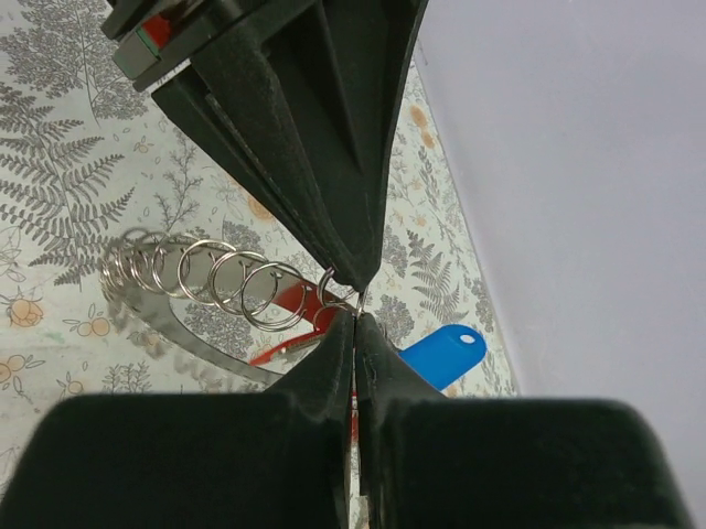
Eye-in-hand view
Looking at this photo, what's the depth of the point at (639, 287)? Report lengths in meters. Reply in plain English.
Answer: 0.522 m.
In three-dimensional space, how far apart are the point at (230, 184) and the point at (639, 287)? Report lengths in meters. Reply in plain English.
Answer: Estimated: 0.489 m.
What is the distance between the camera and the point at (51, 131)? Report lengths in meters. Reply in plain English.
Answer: 0.322 m, roughly.
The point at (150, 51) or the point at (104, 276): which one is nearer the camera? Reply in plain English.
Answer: The point at (150, 51), by the look of it.
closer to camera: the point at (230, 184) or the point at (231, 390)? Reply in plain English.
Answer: The nearer one is the point at (231, 390).
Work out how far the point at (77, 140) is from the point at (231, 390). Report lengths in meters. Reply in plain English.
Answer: Roughly 0.230 m in a straight line.
